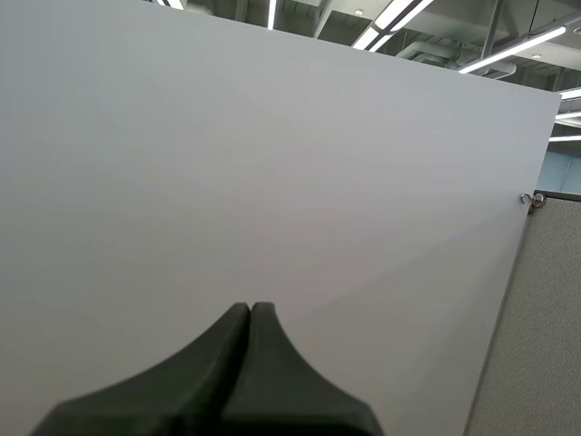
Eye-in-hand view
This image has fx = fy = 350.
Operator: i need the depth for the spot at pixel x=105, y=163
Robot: I'd estimate 0.465 metres.
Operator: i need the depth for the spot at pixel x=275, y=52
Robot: I'd estimate 0.454 metres.
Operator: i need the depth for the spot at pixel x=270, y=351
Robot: I'd estimate 0.081 metres.
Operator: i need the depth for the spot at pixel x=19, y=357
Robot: I'd estimate 0.512 metres.
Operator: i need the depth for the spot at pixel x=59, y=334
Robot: I'd estimate 0.510 metres.
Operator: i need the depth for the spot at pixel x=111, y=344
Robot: I'd estimate 0.519 metres.
